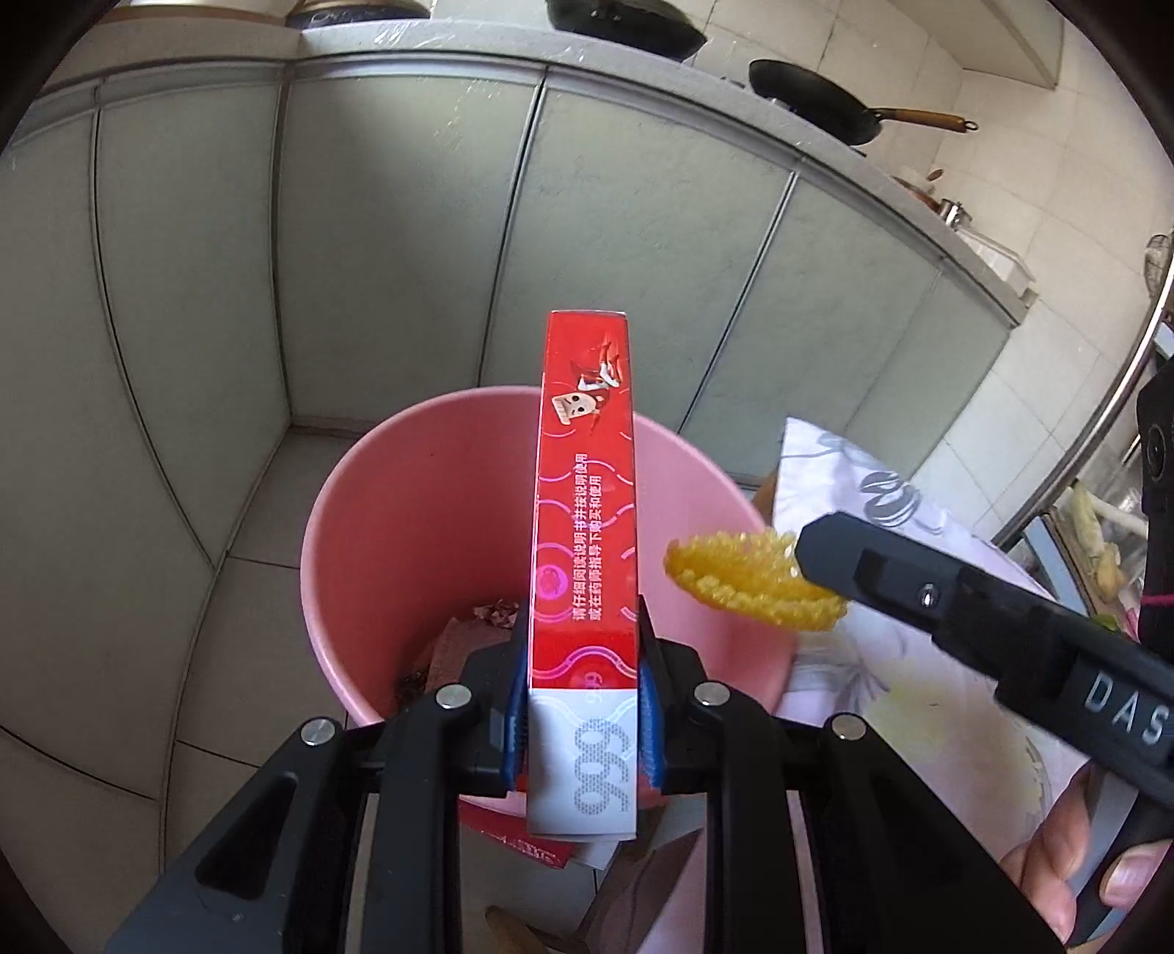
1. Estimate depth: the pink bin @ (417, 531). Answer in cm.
25.7 centimeters.
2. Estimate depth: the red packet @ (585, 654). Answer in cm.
9.0 centimeters.
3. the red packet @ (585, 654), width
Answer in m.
0.022 meters.
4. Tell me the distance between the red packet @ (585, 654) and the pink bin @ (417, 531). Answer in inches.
7.7 inches.
